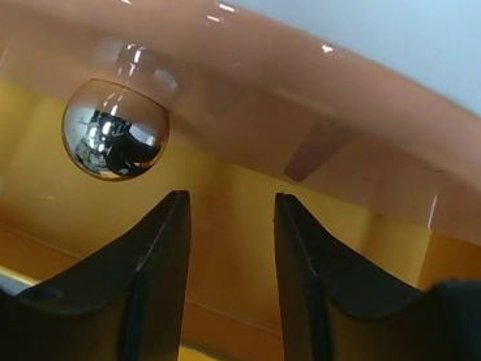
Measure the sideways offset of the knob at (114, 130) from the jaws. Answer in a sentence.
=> I need to move sideways to line up with the knob at (114, 130), and the move is 23 millimeters left.
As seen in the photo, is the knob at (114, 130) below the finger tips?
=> No.
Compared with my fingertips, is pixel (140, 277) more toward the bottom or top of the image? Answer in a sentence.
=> Pixel (140, 277) is closer to the bottom edge than the fingertips.
